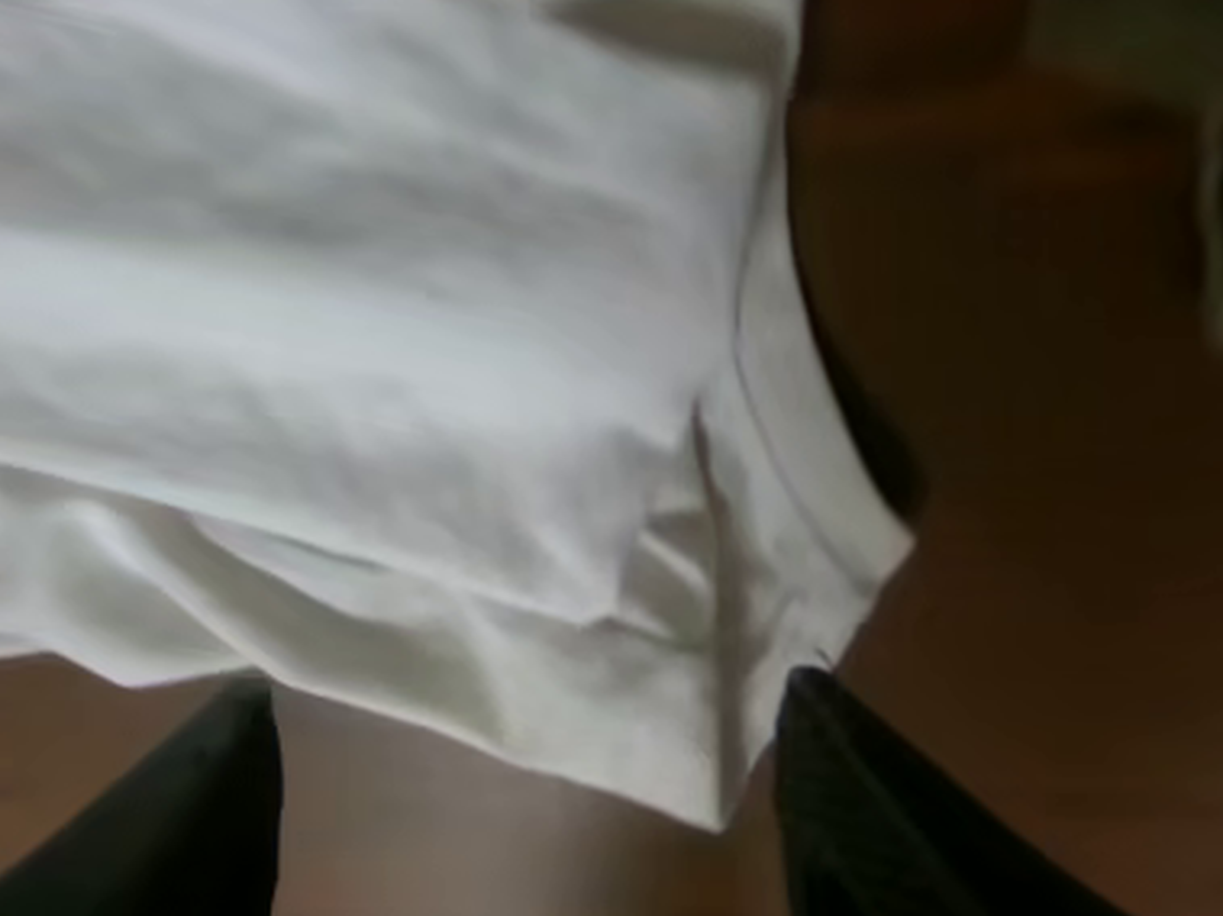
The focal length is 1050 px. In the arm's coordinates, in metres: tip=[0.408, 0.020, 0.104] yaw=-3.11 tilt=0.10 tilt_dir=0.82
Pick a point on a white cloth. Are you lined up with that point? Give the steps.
White cloth: at (124, 269)
Where the gripper would land: (563, 318)
Error right in the image ~ -0.074 m
Error up in the image ~ 0.007 m
Image right, in the arm's axes = (cos(yaw), sin(yaw)) = (cos(-3.11), sin(-3.11)) = (-1.000, -0.032)
Image up, in the arm's axes = (-sin(yaw), cos(yaw)) = (0.032, -1.000)
Move = error right * image right + error up * image up = -0.074 * (-1.000, -0.032) + 0.007 * (0.032, -1.000) = (0.074, -0.005) m
New position = tip + move = (0.408, 0.020) + (0.074, -0.005) = (0.482, 0.015) m
Length of the move = sqrt(0.074**2 + (-0.005)**2) = 0.074 m
Lined up (within 0.02 m)? 0.074 >= 0.02, so no
